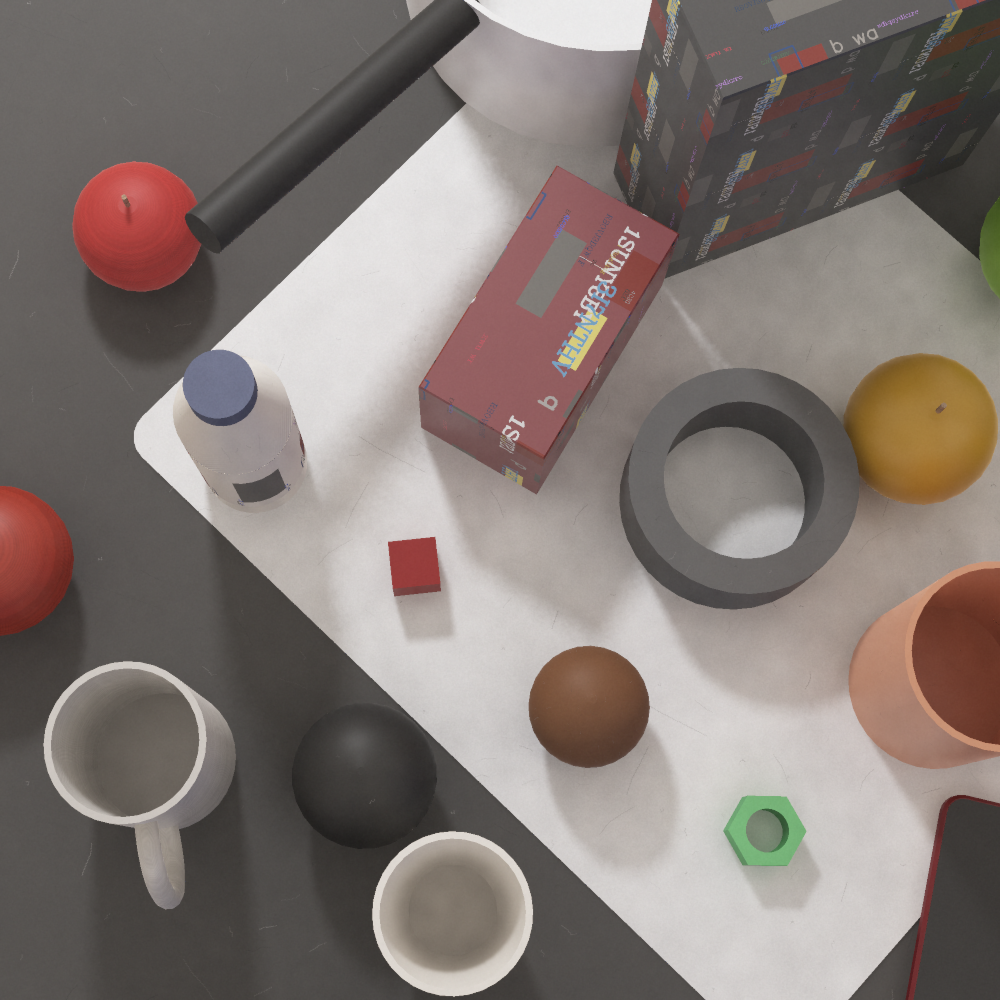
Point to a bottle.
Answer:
(240, 431)

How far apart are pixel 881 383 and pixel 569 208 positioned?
0.555ft

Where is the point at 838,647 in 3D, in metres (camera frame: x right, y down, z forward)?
(0.166, 0.072, 0.875)

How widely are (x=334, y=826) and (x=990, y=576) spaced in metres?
0.312

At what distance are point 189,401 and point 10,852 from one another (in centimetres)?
25.2

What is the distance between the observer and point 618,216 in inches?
33.02

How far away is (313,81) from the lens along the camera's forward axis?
0.931 metres

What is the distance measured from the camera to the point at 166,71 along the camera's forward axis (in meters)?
0.931

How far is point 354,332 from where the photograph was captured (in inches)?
35.53

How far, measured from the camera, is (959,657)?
34.30 inches

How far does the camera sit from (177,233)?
86.1 centimetres

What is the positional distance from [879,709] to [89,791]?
0.362 metres

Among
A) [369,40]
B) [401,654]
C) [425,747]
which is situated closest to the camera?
[425,747]

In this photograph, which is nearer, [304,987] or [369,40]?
[304,987]

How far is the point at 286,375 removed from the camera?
0.897 metres

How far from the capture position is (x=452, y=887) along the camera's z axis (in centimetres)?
84.3

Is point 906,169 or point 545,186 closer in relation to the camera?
point 545,186

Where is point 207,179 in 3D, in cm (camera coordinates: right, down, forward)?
(-15.0, -16.5, 91.9)
